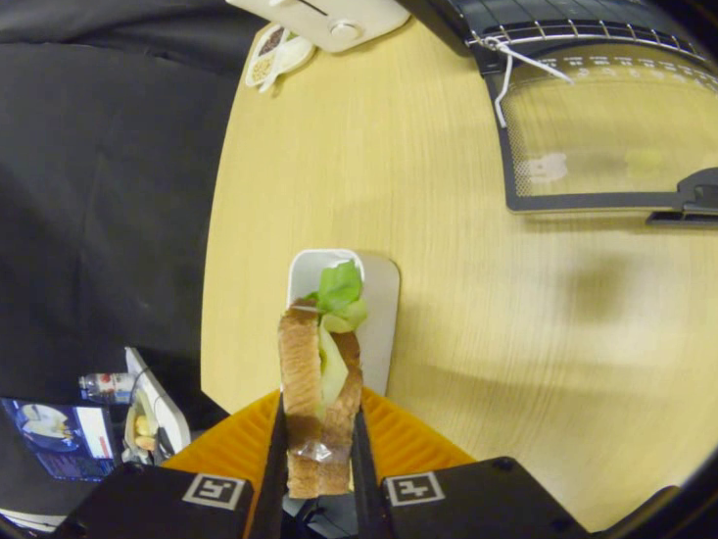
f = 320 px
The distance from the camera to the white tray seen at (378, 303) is 215 mm.
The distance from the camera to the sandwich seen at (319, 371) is 116 mm.
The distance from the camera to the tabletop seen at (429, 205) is 234 mm.
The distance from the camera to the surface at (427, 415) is 206 mm.
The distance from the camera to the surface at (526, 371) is 169 mm.
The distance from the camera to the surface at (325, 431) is 110 mm.
